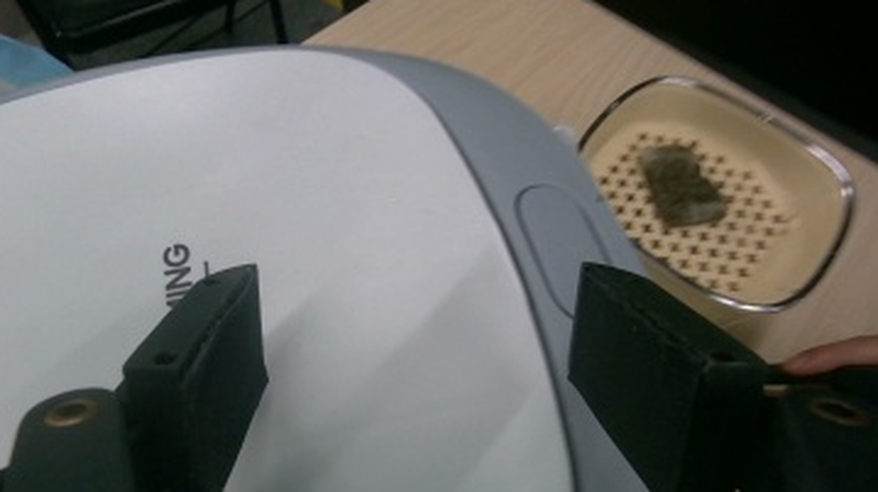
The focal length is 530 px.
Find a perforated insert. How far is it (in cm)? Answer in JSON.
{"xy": [715, 253], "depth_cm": 30.8}
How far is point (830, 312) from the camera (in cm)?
40.7
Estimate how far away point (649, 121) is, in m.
0.348
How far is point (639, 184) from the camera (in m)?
0.330
